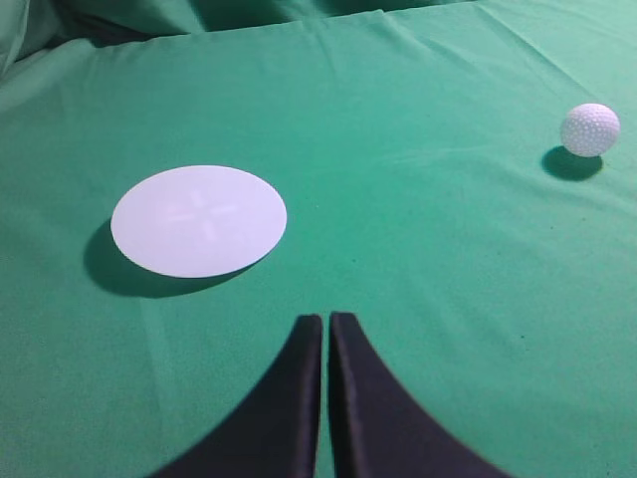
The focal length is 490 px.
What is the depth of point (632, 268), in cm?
29.1
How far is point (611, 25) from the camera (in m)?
0.583
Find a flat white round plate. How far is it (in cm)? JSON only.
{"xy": [199, 220], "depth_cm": 33.6}
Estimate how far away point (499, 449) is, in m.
0.216
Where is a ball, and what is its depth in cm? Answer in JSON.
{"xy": [588, 128], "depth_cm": 35.5}
